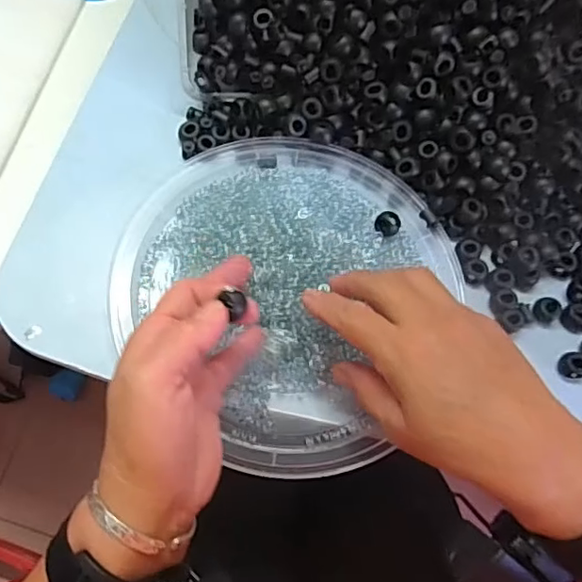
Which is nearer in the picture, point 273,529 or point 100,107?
point 100,107

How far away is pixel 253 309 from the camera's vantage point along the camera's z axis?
0.986 feet

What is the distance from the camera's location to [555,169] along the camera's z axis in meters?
0.443

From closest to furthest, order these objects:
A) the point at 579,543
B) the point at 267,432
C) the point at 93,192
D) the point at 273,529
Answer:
the point at 579,543, the point at 267,432, the point at 93,192, the point at 273,529

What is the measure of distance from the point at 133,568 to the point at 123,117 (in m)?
0.328

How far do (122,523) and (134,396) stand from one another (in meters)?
0.061

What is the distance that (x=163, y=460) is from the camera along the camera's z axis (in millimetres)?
253

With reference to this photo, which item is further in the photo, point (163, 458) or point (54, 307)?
point (54, 307)

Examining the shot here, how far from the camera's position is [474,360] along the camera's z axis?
0.306 metres

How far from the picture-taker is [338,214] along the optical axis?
16.92 inches

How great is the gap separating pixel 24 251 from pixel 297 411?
0.219 meters

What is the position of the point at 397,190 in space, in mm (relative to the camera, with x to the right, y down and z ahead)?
(75, -72, 447)

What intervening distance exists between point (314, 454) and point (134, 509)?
148mm

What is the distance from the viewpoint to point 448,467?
0.304 meters

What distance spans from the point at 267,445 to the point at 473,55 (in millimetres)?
305

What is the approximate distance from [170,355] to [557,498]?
19.4cm

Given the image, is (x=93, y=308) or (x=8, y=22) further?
(x=8, y=22)

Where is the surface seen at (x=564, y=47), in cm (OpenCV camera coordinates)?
(18.9, -17.0, 45.6)

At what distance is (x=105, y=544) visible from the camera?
0.252 m

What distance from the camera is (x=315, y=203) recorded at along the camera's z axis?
1.405 feet

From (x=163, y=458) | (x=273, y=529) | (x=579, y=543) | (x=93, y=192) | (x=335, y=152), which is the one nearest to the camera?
(x=163, y=458)

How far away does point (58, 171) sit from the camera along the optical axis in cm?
41.4

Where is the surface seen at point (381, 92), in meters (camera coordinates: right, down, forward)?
(0.061, -0.139, 0.434)
